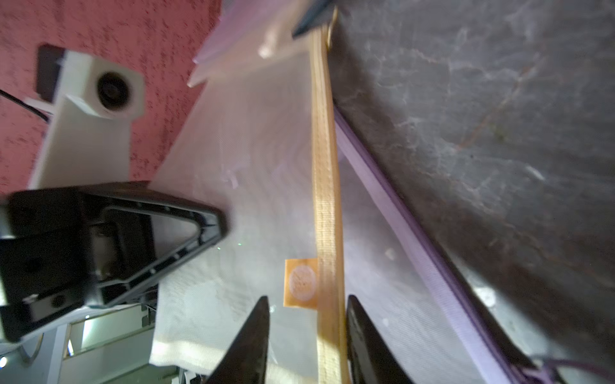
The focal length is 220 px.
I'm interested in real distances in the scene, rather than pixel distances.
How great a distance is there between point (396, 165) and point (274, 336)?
0.146 m

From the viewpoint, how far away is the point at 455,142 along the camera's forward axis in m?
0.110

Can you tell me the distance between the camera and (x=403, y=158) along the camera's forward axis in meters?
0.131

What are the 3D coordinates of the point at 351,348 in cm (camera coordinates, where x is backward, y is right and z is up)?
(-8.5, 1.9, -5.9)

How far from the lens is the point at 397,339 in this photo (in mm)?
138

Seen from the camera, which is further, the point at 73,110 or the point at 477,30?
the point at 73,110

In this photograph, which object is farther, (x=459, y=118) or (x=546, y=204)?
(x=459, y=118)

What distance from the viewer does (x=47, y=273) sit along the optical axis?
0.115 meters

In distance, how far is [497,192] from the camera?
0.097m

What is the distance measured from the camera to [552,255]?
8.5 centimetres

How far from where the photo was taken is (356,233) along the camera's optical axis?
161 mm

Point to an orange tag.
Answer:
[301, 282]

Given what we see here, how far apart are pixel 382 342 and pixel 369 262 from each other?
0.287ft

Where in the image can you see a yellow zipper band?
[324, 199]

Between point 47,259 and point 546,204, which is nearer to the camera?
point 546,204

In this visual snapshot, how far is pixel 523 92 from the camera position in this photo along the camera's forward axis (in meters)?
0.090

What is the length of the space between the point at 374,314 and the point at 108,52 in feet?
1.883

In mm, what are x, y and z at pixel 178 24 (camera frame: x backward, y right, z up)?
(-425, -246, 301)

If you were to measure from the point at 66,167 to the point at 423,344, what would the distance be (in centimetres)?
23.4
